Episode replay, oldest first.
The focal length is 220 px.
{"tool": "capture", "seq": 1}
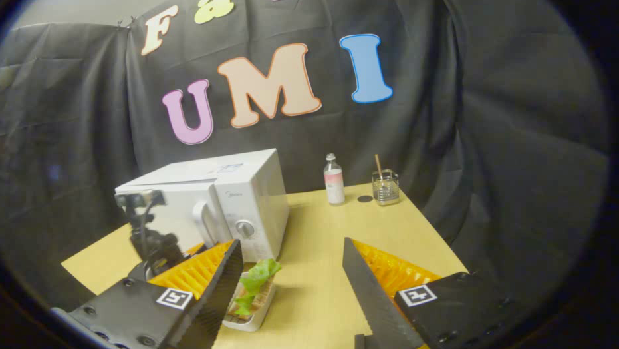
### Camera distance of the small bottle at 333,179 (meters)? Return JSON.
{"estimate_m": 0.67}

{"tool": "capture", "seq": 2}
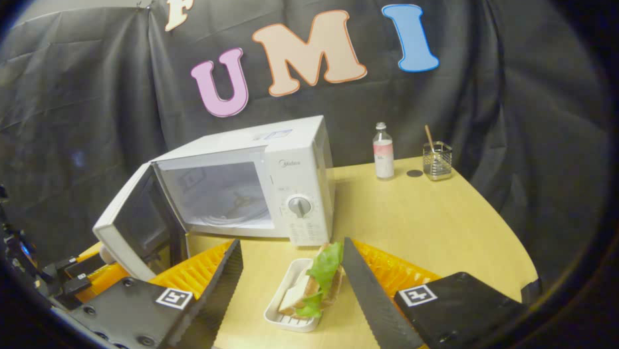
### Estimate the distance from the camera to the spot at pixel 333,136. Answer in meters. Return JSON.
{"estimate_m": 0.75}

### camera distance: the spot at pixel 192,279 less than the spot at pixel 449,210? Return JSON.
{"estimate": true}

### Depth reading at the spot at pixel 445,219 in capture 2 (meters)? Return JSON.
{"estimate_m": 0.38}

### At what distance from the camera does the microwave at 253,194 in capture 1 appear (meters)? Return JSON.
{"estimate_m": 0.38}

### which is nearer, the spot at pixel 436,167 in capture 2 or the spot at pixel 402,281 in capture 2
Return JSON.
{"estimate": "spot at pixel 402,281 in capture 2"}

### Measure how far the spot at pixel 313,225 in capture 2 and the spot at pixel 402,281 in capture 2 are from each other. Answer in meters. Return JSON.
{"estimate_m": 0.29}

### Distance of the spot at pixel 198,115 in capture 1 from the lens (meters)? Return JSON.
{"estimate_m": 0.78}

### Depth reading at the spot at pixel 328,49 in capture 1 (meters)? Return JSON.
{"estimate_m": 0.65}

